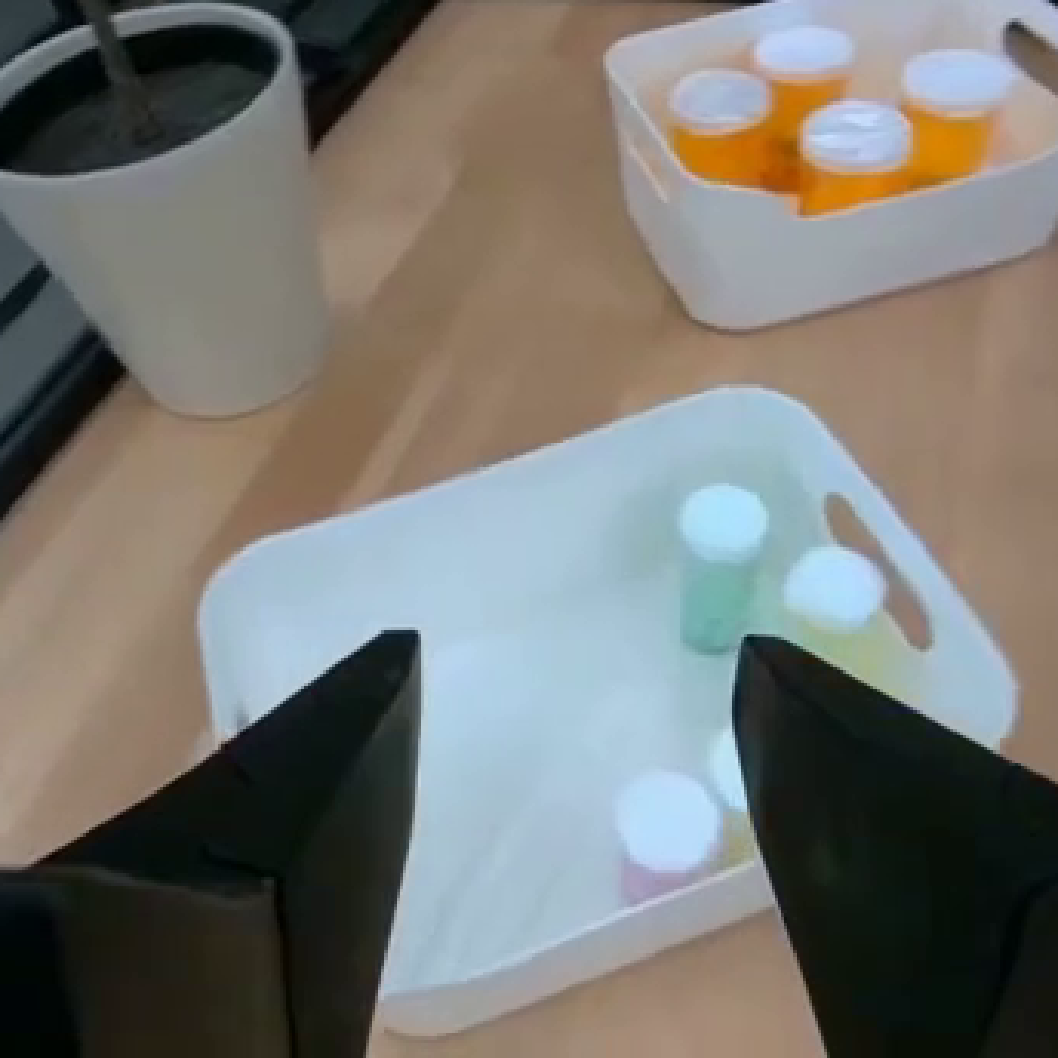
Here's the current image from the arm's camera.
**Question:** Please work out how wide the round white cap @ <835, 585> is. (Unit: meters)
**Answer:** Approx. 0.026 meters.

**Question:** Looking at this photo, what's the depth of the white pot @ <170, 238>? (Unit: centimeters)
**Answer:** Approx. 37.4 centimeters.

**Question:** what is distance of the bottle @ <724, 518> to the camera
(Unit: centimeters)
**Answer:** Approx. 31.1 centimeters.

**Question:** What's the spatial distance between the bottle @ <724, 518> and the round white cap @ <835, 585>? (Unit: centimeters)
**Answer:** Approx. 4.0 centimeters.

